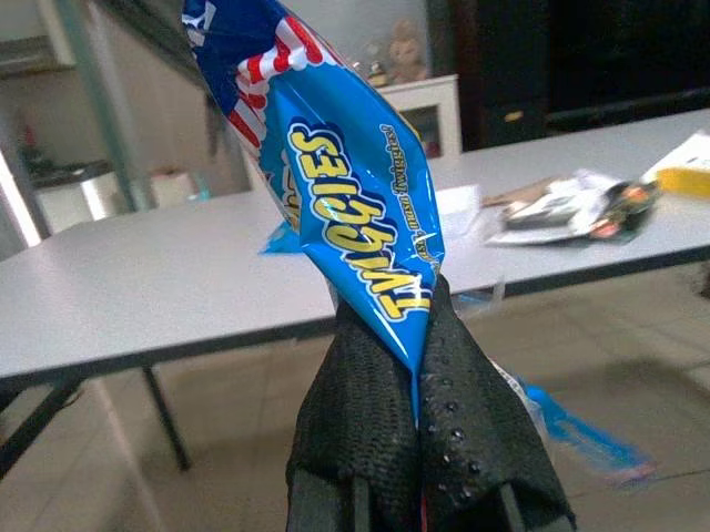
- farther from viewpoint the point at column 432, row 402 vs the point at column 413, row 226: point at column 413, row 226
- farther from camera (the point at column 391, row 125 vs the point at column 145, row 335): point at column 145, row 335
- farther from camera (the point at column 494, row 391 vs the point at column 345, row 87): point at column 345, row 87
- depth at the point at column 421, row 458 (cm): 5.9
